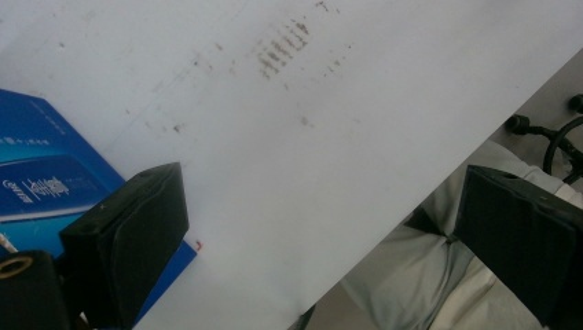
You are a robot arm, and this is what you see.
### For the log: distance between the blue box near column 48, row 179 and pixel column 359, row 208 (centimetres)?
29.7 cm

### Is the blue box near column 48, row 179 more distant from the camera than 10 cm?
yes

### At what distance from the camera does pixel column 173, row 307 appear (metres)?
0.348 m

